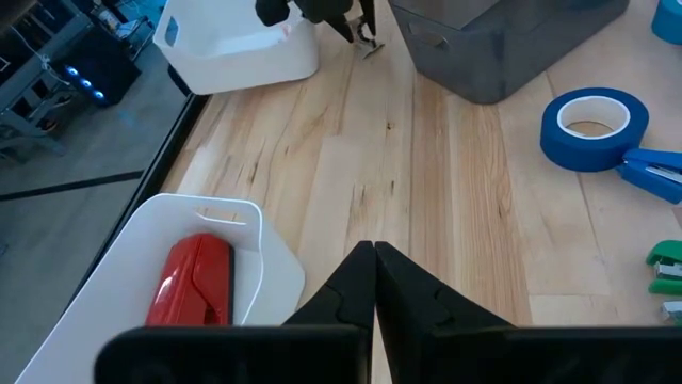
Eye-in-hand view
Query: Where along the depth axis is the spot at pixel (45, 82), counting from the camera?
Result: 3.01 meters.
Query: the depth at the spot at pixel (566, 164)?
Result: 0.25 meters.
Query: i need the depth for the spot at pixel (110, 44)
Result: 3.11 meters.
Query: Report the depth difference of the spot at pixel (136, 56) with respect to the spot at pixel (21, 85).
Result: 0.88 meters.
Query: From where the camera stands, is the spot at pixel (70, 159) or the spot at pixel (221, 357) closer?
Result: The spot at pixel (221, 357).
